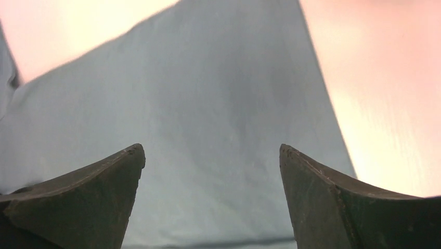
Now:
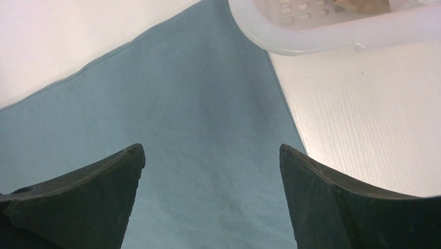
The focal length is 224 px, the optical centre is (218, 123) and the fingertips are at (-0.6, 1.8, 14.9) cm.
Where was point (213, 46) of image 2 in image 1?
[250, 10]
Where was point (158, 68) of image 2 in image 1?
[197, 29]
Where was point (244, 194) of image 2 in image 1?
[270, 152]
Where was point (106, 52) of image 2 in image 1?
[152, 13]
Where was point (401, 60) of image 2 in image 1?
out of view
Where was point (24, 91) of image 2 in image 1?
[71, 53]
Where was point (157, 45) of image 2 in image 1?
[199, 6]
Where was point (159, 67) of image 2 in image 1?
[199, 27]
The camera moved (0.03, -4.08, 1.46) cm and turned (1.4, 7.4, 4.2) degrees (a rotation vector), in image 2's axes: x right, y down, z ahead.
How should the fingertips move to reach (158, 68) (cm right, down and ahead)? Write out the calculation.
Match in image 1: (197, 29)
Lens distortion: small
Without the rotation = (197, 29) rotated by (-1.4, -7.4, -4.2) degrees = (161, 36)
Shift in y = 36 - 68 = -32 px
Pixels from centre = 36 - 123 = -87 px
Depth = (focal length · move down - pixels from centre · move ahead) / shift = (224 · (-4.08) - (-87) · 1.46) / (-32) = (-913.92 - (-127.02)) / (-32) = -786.9 / (-32) = 24.6 cm
Right of the camera = (x - centre x) · depth / focal length = (158 - 218) · 24.6 / 224 = -6.6 cm
Down from the camera = (y - centre y) · depth / focal length = (68 - 123) · 24.6 / 224 = -6.0 cm
From the fingertips = (right, down, depth) - fingertips = (-6.6, -6.0, 24.6) - (-0.6, 1.8, 14.9) = (-6.0, -7.8, 9.7) cm
Between the fingers? no
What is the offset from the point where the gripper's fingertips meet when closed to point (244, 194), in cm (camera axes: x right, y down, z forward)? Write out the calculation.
Match in image 1: (270, 152)
Lens distortion: small
Without the rotation = (270, 152) rotated by (-1.4, -7.4, -4.2) degrees = (243, 154)
Shift in y = 154 - 194 = -40 px
Pixels from centre = 154 - 123 = 31 px
Depth = (focal length · move down - pixels from centre · move ahead) / shift = (224 · (-4.08) - 31 · 1.46) / (-40) = (-913.92 - 45.26) / (-40) = -959.18 / (-40) = 24.0 cm
Right of the camera = (x - centre x) · depth / focal length = (244 - 218) · 24.0 / 224 = 2.8 cm
Down from the camera = (y - centre y) · depth / focal length = (194 - 123) · 24.0 / 224 = 7.6 cm
From the fingertips = (right, down, depth) - fingertips = (2.8, 7.6, 24.0) - (-0.6, 1.8, 14.9) = (3.4, 5.8, 9.1) cm
Between the fingers? no
